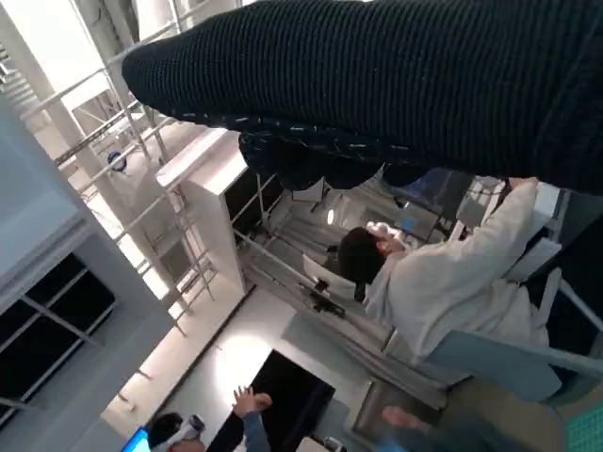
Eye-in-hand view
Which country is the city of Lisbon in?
Lisbon is in Portugal.
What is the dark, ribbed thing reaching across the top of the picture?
A gloved hand
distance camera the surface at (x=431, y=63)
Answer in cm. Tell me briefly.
It's 6.6 cm away.
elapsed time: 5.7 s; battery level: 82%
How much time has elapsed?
5.7 s
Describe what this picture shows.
A dark gloved hand reaches across the top of a tilted view of an indoor workspace with metal railings, where a person in a light top sits or leans near a chair and another person raises a hand near the bottom.
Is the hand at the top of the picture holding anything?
No, it doesn't appear to be holding anything.
